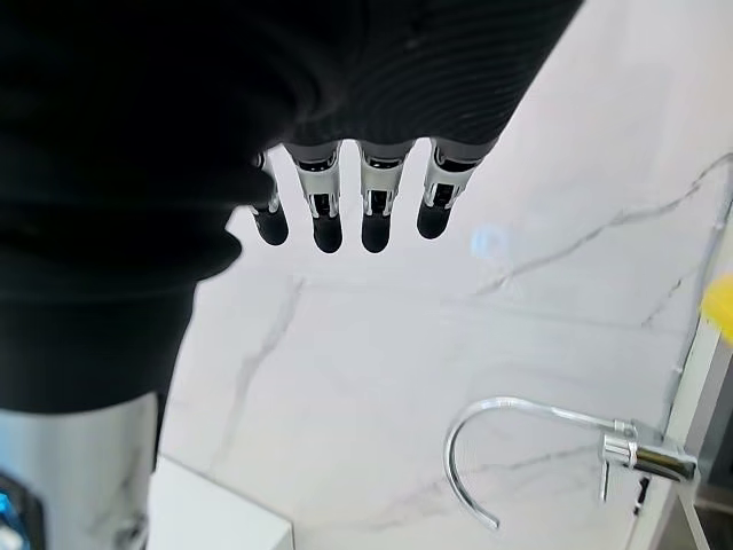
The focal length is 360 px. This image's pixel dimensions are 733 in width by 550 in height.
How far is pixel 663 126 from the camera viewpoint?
0.48 m

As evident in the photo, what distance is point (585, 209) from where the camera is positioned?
1.770 feet

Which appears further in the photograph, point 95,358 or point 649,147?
point 649,147

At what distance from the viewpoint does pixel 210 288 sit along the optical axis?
0.92 m

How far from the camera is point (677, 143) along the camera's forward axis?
0.47 m

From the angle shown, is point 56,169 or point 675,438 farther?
point 675,438

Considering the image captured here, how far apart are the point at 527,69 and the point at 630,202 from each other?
1.935 ft

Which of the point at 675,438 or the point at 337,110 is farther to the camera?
the point at 675,438

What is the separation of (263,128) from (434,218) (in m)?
0.15

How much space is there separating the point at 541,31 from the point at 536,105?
596 mm

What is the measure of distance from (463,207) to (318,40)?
0.61m

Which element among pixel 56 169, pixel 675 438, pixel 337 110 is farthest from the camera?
pixel 675 438

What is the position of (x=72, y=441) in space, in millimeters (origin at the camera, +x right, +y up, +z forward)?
(-39, -21, 51)

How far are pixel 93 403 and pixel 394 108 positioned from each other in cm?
6.7

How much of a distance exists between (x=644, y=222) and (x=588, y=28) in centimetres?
27.9

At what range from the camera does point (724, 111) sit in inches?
17.54

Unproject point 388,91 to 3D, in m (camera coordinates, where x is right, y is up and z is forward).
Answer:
(0.007, 0.034, 0.061)

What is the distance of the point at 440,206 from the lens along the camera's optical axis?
0.579ft

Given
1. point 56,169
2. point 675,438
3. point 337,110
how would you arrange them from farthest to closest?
point 675,438
point 337,110
point 56,169

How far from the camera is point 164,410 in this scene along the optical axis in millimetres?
62

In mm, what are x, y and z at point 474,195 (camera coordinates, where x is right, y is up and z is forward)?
(211, 163, 603)

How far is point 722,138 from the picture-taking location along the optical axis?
45.3 cm

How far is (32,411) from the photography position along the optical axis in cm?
4.9
